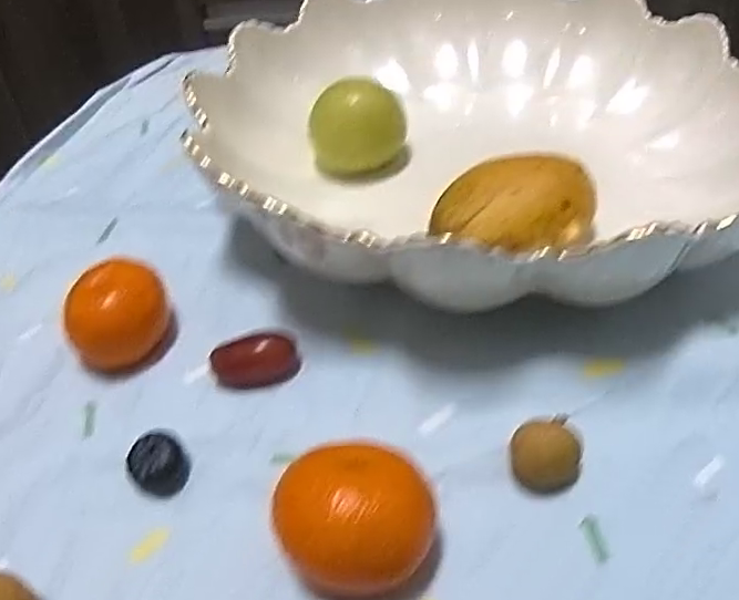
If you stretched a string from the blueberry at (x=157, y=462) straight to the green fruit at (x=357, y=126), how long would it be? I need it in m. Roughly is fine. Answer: Best guess: 0.18 meters.
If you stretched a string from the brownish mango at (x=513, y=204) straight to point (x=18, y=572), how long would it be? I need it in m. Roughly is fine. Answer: Best guess: 0.23 meters.
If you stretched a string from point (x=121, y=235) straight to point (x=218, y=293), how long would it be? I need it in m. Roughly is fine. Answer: Best guess: 0.08 meters.
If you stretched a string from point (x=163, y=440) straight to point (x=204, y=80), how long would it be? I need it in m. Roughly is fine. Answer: Best guess: 0.18 meters.
